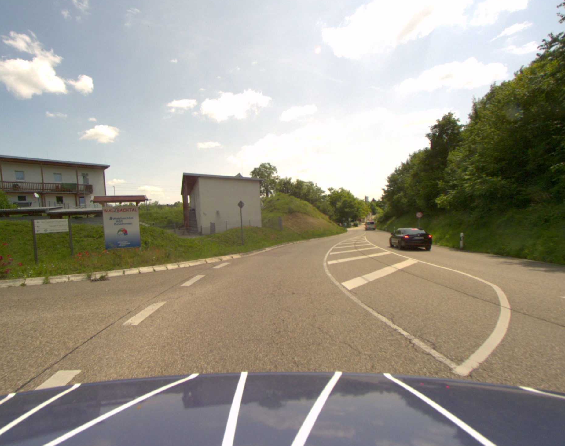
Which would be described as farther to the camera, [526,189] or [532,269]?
[526,189]

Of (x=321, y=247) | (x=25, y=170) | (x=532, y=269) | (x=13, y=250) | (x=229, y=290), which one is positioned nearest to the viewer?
(x=229, y=290)

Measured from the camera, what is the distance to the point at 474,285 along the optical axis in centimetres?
921

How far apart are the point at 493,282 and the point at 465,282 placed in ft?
2.88

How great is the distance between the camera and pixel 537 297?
7783 mm

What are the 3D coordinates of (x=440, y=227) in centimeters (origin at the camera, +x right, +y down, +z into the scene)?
(1506, 56, 2973)

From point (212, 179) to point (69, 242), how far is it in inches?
765

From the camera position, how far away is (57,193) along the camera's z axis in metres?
31.2

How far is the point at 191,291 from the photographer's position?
7025mm

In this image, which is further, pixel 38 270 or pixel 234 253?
pixel 234 253

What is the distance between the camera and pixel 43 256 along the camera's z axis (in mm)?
9563

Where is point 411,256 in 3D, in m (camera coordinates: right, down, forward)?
(7.42, 2.01, 17.68)

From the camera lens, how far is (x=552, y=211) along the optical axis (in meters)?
15.8

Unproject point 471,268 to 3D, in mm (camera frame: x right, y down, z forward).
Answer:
(7695, 1913, 12795)

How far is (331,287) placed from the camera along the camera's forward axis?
8.42 metres

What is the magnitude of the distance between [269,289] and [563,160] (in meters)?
18.0

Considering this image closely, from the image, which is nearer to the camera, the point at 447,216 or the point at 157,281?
the point at 157,281

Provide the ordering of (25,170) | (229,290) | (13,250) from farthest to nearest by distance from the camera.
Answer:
(25,170), (13,250), (229,290)

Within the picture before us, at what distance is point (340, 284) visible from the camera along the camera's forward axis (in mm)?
8945

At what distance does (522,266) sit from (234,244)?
14473mm

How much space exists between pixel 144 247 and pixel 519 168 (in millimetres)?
22728

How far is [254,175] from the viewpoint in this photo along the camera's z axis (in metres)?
64.9

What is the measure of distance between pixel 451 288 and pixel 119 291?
9227 mm
